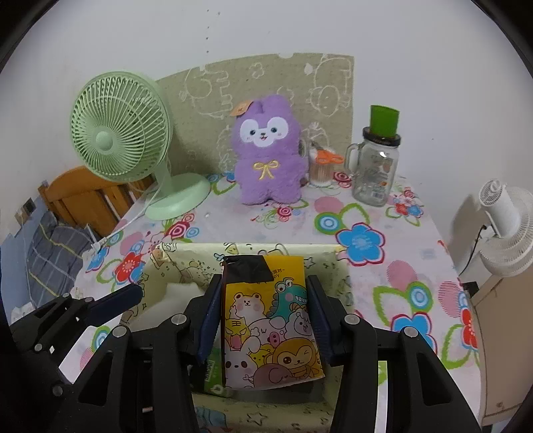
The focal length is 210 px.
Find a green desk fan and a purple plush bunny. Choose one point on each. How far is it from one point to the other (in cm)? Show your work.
Green desk fan: at (123, 133), depth ≈ 23.3 cm
Purple plush bunny: at (268, 160), depth ≈ 35.0 cm
Gap in the image plane ≈ 22.3 cm
Depth gap = 35.0 − 23.3 = 11.7 cm
Total distance = √(gap in the image plane² + depth gap²) = √(22.3² + 11.7²) = 25.2 cm
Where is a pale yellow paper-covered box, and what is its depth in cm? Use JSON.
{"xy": [187, 266], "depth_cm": 21.8}
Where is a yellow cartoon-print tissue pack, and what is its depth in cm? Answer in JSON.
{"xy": [270, 323], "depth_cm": 9.3}
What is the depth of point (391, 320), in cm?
20.2
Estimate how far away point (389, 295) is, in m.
0.23
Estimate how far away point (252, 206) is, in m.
0.40
